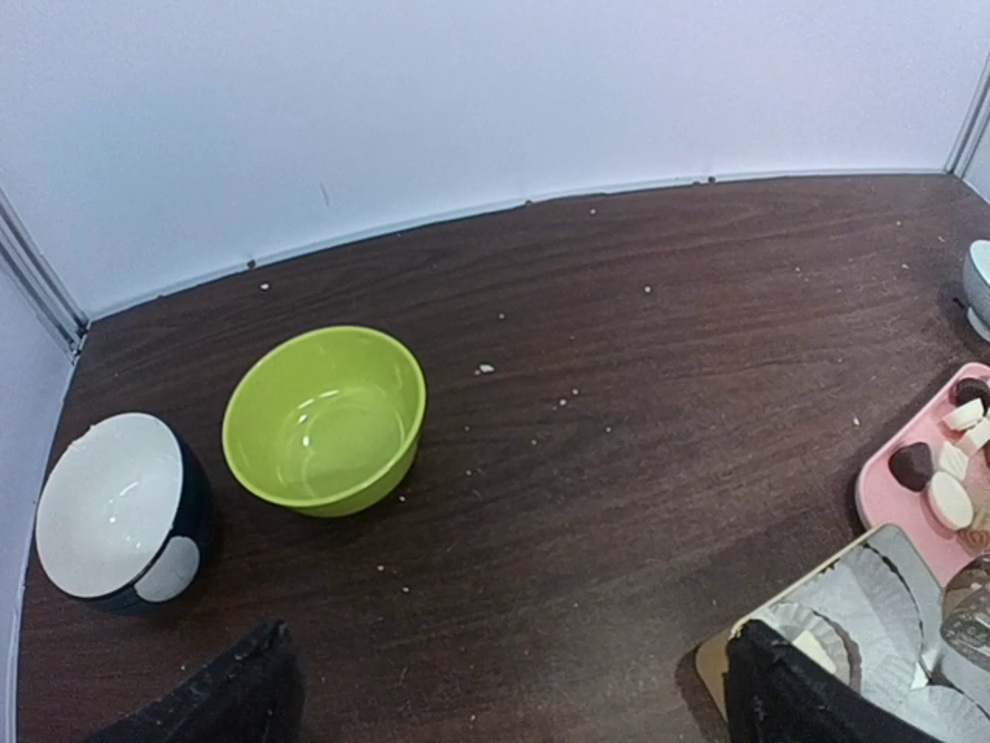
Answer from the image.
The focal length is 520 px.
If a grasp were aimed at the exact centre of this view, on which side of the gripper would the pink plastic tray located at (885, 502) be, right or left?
Right
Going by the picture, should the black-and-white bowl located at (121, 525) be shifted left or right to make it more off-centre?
Left
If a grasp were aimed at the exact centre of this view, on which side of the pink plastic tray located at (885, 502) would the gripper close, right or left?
Left
